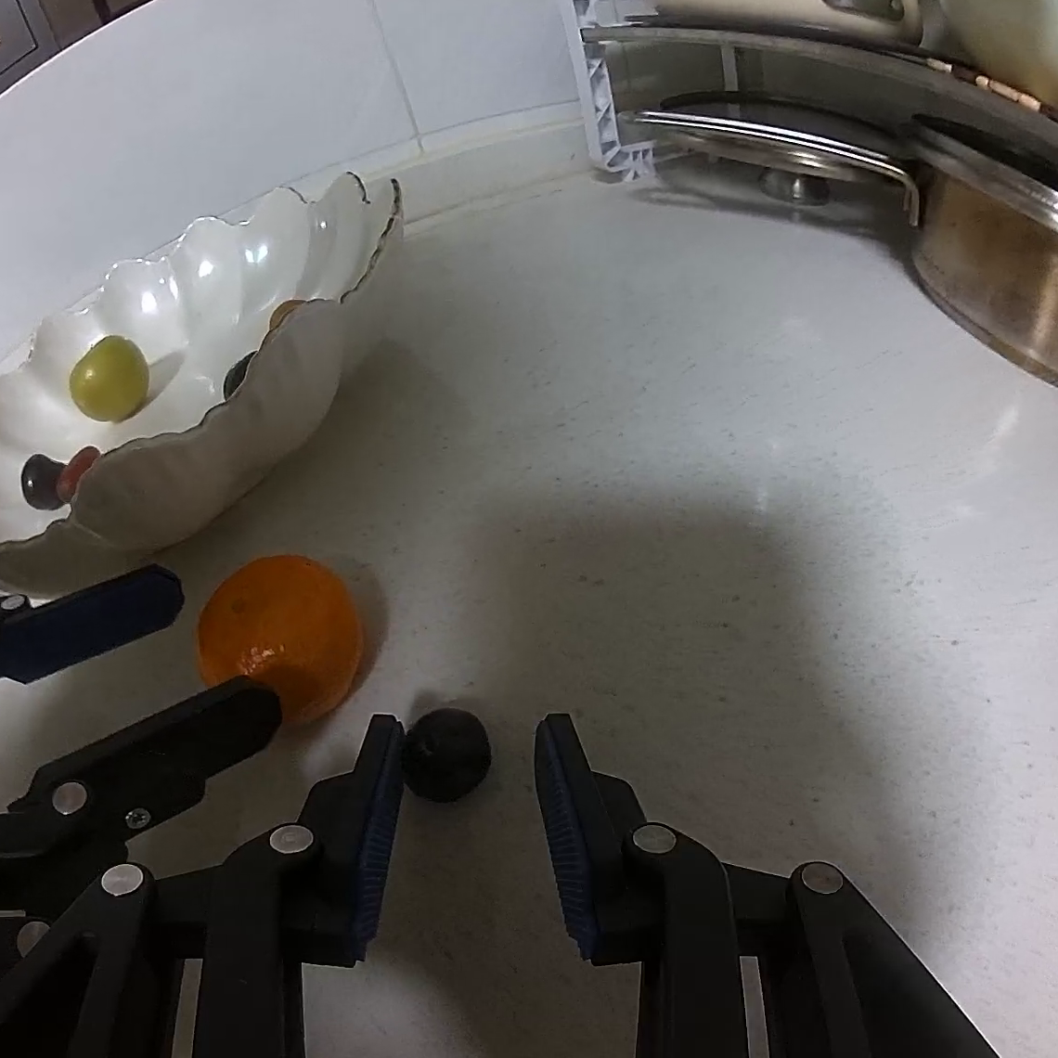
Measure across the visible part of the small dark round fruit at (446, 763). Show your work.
Real size: about 2.1 cm
Endpoints: (439, 709), (452, 800)
Size in the image = sqrt((452 - 439)^2 + (800 - 709)^2) = 92 px
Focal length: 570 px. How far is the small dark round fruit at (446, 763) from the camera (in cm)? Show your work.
Depth = focal length * real size / size in the image = 570 * 2.1 / 92 = 13.0 cm
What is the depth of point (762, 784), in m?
0.112
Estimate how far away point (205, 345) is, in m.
0.297
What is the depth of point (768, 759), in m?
0.115
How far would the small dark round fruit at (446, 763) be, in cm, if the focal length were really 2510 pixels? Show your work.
Depth = focal length * real size / size in the image = 2510 * 2.1 / 92 = 57.3 cm
